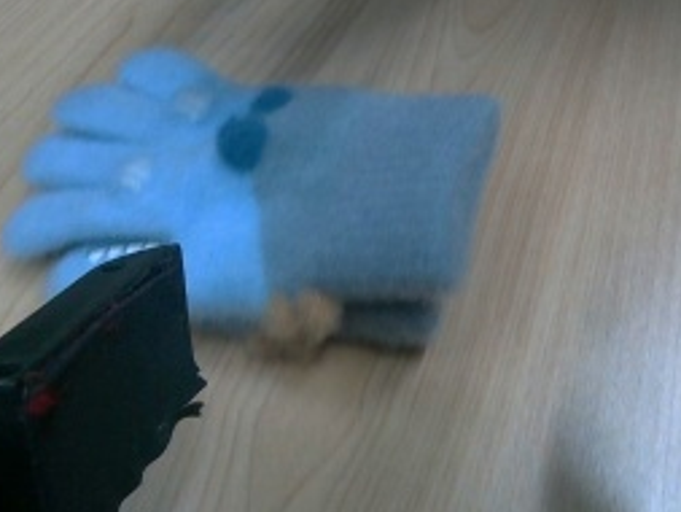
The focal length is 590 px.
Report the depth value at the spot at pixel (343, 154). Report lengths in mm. Approx. 138 millimetres
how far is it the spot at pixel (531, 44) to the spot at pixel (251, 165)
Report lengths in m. Approx. 0.117 metres
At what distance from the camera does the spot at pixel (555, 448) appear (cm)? Approx. 12.6 centimetres
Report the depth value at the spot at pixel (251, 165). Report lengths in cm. Approx. 14.9 centimetres
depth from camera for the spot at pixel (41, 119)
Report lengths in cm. Approx. 20.9 centimetres
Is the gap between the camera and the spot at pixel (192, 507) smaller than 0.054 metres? Nope
